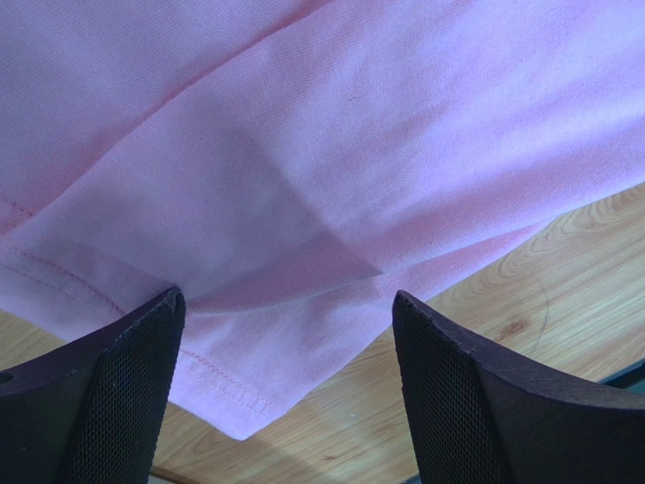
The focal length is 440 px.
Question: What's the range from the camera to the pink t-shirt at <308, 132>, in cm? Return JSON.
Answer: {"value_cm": 11.9}

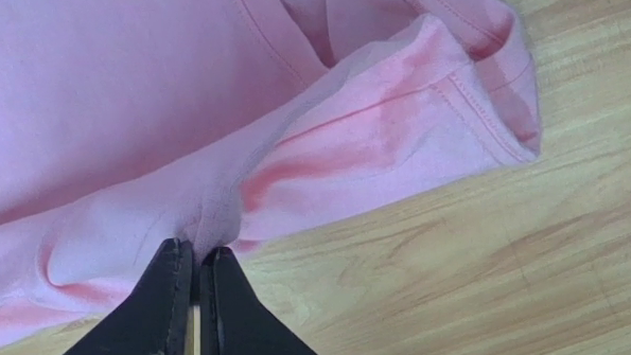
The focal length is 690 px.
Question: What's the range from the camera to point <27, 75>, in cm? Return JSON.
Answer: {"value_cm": 31.0}

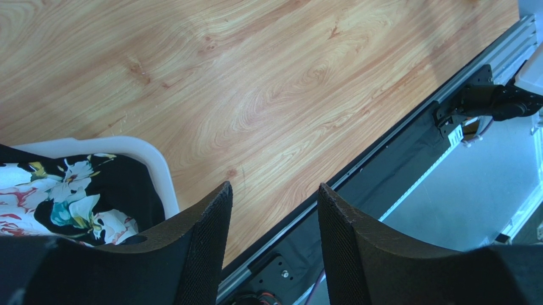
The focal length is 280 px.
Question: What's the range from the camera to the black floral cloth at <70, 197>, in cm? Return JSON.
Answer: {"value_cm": 18.0}

